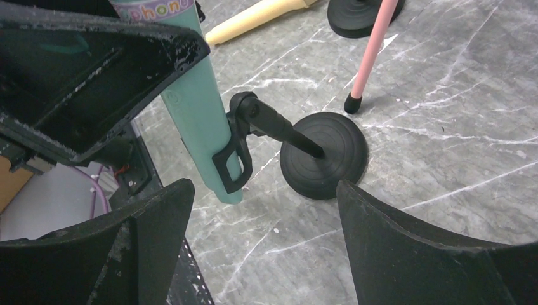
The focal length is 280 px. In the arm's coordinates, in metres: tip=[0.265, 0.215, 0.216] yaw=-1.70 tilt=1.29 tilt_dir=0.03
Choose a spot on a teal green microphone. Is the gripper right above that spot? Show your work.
Teal green microphone: at (191, 96)
Going straight down, the gripper lands at: (355, 226)
Offset right in the image ≈ -0.026 m
Offset up in the image ≈ 0.046 m
Image right, in the arm's axes = (cos(yaw), sin(yaw)) = (cos(-1.70), sin(-1.70)) = (-0.129, -0.992)
Image up, in the arm's axes = (-sin(yaw), cos(yaw)) = (0.992, -0.129)
Move = offset right * image right + offset up * image up = -0.026 * (-0.129, -0.992) + 0.046 * (0.992, -0.129) = (0.049, 0.020) m
Target = tip + move = (0.265, 0.215) + (0.049, 0.020) = (0.314, 0.235) m
Length of the move = sqrt(0.049^2 + 0.020^2) = 0.053 m
Lined up (within 0.02 m)? 0.053 >= 0.02, so no
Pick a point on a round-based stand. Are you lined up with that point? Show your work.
Round-based stand: at (313, 175)
Going straight down, the gripper lands at: (355, 226)
Offset right in the image ≈ -0.044 m
Offset up in the image ≈ 0.065 m
Image right, in the arm's axes = (cos(yaw), sin(yaw)) = (cos(-1.70), sin(-1.70)) = (-0.129, -0.992)
Image up, in the arm's axes = (-sin(yaw), cos(yaw)) = (0.992, -0.129)
Move = offset right * image right + offset up * image up = -0.044 * (-0.129, -0.992) + 0.065 * (0.992, -0.129) = (0.070, 0.035) m
Target = tip + move = (0.265, 0.215) + (0.070, 0.035) = (0.335, 0.250) m
Length of the move = sqrt(0.070^2 + 0.035^2) = 0.078 m
Lined up (within 0.02 m)? 0.078 >= 0.02, so no
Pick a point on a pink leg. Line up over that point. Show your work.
Pink leg: at (386, 20)
Going straight down, the gripper lands at: (355, 226)
Offset right in the image ≈ 0.075 m
Offset up in the image ≈ 0.177 m
Image right, in the arm's axes = (cos(yaw), sin(yaw)) = (cos(-1.70), sin(-1.70)) = (-0.129, -0.992)
Image up, in the arm's axes = (-sin(yaw), cos(yaw)) = (0.992, -0.129)
Move = offset right * image right + offset up * image up = 0.075 * (-0.129, -0.992) + 0.177 * (0.992, -0.129) = (0.166, -0.097) m
Target = tip + move = (0.265, 0.215) + (0.166, -0.097) = (0.431, 0.118) m
Length of the move = sqrt(0.166^2 + (-0.097)^2) = 0.192 m
Lined up to begin with (within 0.02 m)? 0.192 >= 0.02, so no
